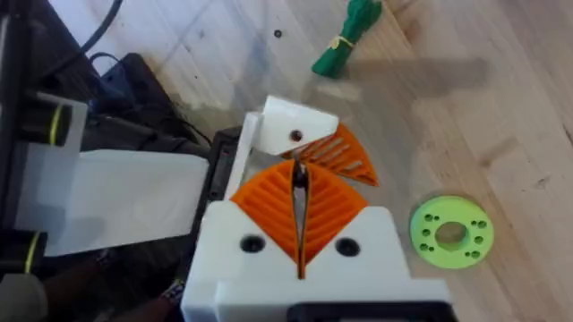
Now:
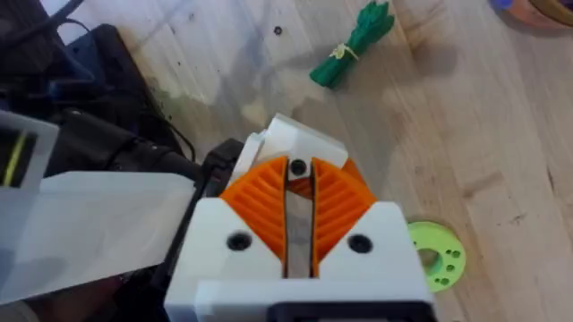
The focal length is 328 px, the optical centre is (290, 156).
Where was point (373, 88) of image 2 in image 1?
[373, 71]
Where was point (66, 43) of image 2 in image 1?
[101, 74]
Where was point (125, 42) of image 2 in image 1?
[149, 66]
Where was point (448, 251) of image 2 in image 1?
[473, 223]
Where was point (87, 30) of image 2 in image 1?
[117, 61]
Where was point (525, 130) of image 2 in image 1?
[533, 89]
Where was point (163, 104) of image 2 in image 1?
[187, 116]
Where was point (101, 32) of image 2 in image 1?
[129, 61]
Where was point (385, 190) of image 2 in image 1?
[399, 169]
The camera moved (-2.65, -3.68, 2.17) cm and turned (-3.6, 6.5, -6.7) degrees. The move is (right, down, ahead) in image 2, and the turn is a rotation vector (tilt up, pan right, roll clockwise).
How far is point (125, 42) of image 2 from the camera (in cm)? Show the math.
In image 1: (149, 66)
Lens distortion: small
Corrected for the turn = (149, 66) rotated by (3.6, -6.5, 6.7) degrees = (113, 18)
Shift in y = 18 - 42 = -24 px
Pixels from centre = 18 - 156 = -138 px
Depth = (focal length * move down - pixels from centre * move ahead) / shift = (328 * (-3.68) - (-138) * 2.17) / (-24) = (-1207.04 - (-299.46)) / (-24) = -907.58 / (-24) = 37.8 cm
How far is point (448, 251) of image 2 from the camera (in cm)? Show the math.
In image 1: (473, 223)
Lens distortion: small
Corrected for the turn = (473, 223) rotated by (3.6, -6.5, 6.7) degrees = (418, 216)
Shift in y = 216 - 251 = -35 px
Pixels from centre = 216 - 156 = 60 px
Depth = (focal length * move down - pixels from centre * move ahead) / shift = (328 * (-3.68) - 60 * 2.17) / (-35) = (-1207.04 - 130.2) / (-35) = -1337.24 / (-35) = 38.2 cm
